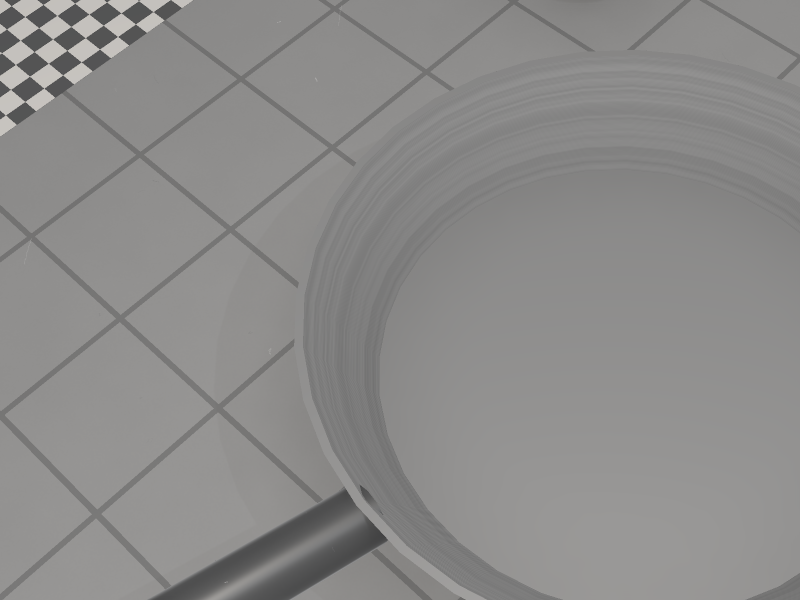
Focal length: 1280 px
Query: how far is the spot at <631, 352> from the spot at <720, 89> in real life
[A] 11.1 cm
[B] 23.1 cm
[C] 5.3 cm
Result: A
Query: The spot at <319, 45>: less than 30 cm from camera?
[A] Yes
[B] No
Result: B
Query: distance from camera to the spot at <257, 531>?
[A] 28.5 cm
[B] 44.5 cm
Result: B
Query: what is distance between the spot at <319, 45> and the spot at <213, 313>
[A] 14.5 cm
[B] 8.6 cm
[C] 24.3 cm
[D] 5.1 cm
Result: A
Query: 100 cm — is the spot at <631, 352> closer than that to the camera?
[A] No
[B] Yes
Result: B
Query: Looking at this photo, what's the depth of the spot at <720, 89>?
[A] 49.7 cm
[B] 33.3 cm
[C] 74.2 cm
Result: A
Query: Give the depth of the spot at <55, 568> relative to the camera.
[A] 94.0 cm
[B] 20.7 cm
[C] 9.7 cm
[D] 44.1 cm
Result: D
